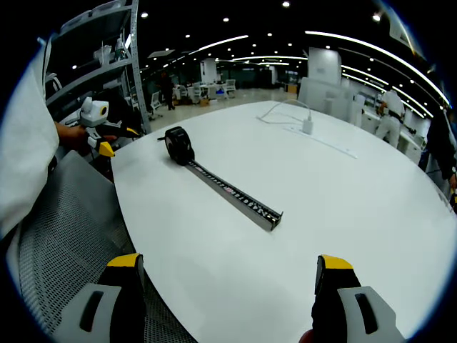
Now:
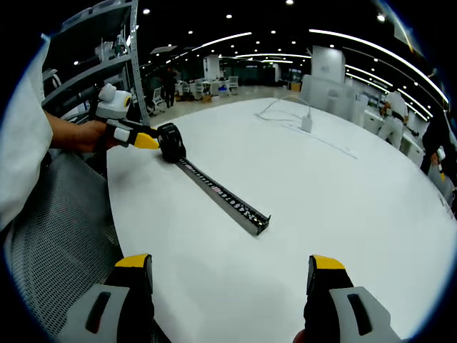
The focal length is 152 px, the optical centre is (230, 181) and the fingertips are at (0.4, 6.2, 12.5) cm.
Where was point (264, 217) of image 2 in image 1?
[277, 213]
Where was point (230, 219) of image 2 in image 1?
[244, 216]
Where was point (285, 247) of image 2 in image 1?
[296, 242]
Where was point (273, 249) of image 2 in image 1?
[285, 243]
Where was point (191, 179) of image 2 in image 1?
[202, 180]
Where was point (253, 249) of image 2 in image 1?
[264, 246]
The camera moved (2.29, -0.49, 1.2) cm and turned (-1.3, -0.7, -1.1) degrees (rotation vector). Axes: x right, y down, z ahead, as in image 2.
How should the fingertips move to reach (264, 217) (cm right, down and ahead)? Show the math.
Same point in image 1: (277, 213)
Lens distortion: too large to triangulate
Depth: about 19.9 cm
Right of the camera: about 4.7 cm
Down from the camera: about 4.9 cm
From the fingertips = (right, down, depth) - fingertips = (4.7, 4.9, 19.9) - (0.4, 6.2, 12.5) = (4.3, -1.3, 7.4) cm
Would the fingertips close on that exact spot? no
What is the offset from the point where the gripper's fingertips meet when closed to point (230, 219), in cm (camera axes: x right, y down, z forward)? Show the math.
Same point in image 1: (244, 216)
Lens distortion: small
With the camera's turn undone = (244, 216) rotated by (1.3, 0.7, 1.1) degrees = (245, 213)
Shift in x = 245 - 230 = 15 px
Pixels from centre = 245 - 230 = 15 px
Depth = (focal length * move right - pixels from centre * move ahead) / shift = (152 * 2.29 - 15 * 1.2) / 15 = (348.08 - 18) / 15 = 330.08 / 15 = 22.0 cm
Right of the camera = (x - centre x) * depth / focal length = (230 - 230) * 22.0 / 152 = 0.0 cm
Down from the camera = (y - centre y) * depth / focal length = (219 - 181) * 22.0 / 152 = 5.5 cm
From the fingertips = (right, down, depth) - fingertips = (0.0, 5.5, 22.0) - (0.4, 6.2, 12.5) = (-0.4, -0.7, 9.5) cm
Would the fingertips close on that exact spot? no
